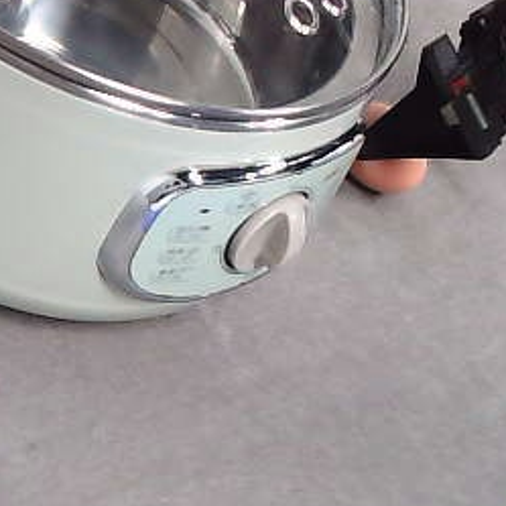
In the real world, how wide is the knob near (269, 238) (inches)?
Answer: Approximately 1.4 in.
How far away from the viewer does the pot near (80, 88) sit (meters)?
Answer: Approximately 0.284 m.
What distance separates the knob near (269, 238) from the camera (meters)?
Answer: Approximately 0.350 m.
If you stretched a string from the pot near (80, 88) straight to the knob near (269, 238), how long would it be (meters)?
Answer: Approximately 0.099 m.
